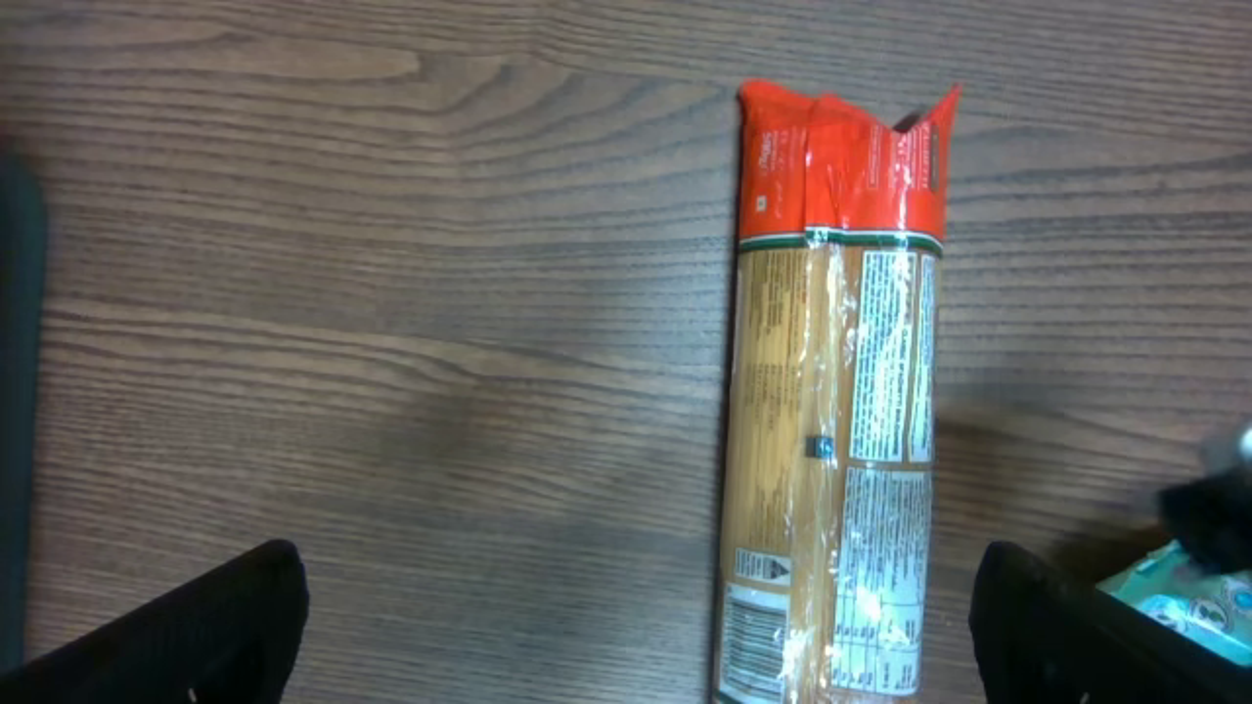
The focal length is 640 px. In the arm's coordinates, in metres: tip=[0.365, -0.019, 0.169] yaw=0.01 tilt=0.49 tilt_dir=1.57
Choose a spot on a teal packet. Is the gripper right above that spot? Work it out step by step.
Teal packet: pixel (1194, 603)
Going straight down, the gripper lands at: (623, 444)
Offset right in the image ≈ 0.209 m
Offset up in the image ≈ -0.050 m
Image right, in the arm's axes = (cos(yaw), sin(yaw)) = (cos(0.01), sin(0.01)) = (1.000, 0.010)
Image up, in the arm's axes = (-sin(yaw), cos(yaw)) = (-0.010, 1.000)
Move = offset right * image right + offset up * image up = 0.209 * (1.000, 0.010) + (-0.050) * (-0.010, 1.000) = (0.209, -0.048) m
Goal = tip + move = (0.365, -0.019) + (0.209, -0.048) = (0.574, -0.067) m
Length of the move = sqrt(0.209^2 + (-0.048)^2) = 0.214 m
Lined up (within 0.02 m)? 0.214 >= 0.02, so no
